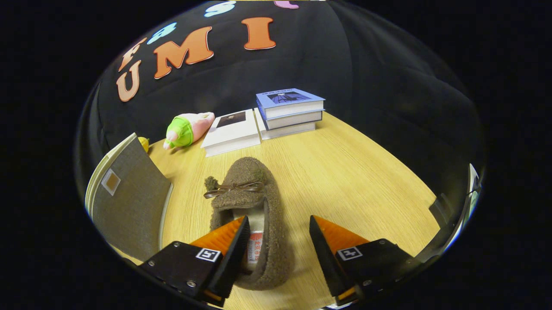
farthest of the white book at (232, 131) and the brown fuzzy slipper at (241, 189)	The white book.
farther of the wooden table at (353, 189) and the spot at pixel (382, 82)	The spot at pixel (382, 82).
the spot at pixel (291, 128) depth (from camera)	14.5 inches.
